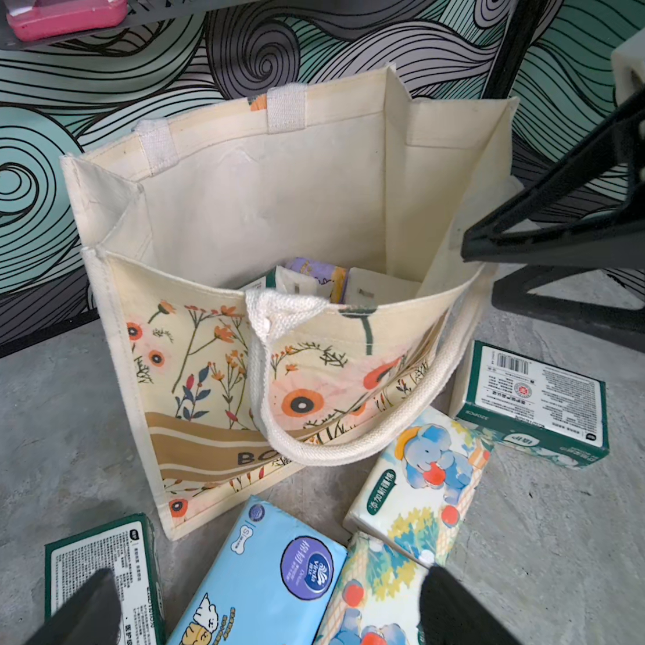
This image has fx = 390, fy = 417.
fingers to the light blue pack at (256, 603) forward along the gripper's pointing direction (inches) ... 5
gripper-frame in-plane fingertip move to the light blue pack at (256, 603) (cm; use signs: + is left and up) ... 1, -23
